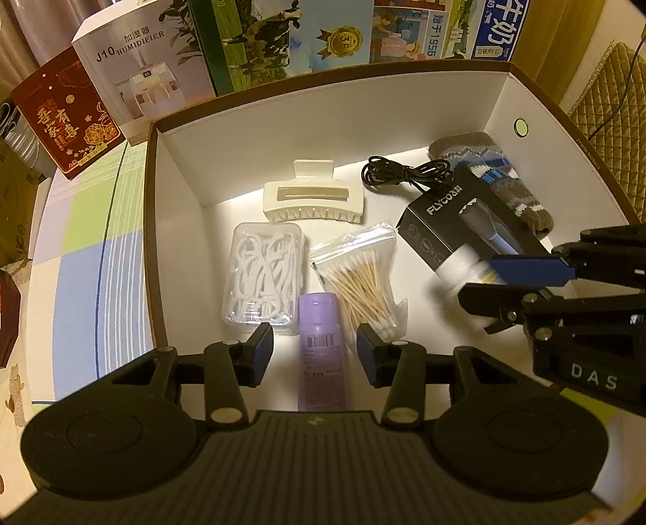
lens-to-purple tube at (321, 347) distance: 7.9 inches
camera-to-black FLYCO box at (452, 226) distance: 8.4 inches
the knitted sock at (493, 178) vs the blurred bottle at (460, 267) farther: The knitted sock
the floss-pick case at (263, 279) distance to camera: 8.9 inches
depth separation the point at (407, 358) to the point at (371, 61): 10.9 inches
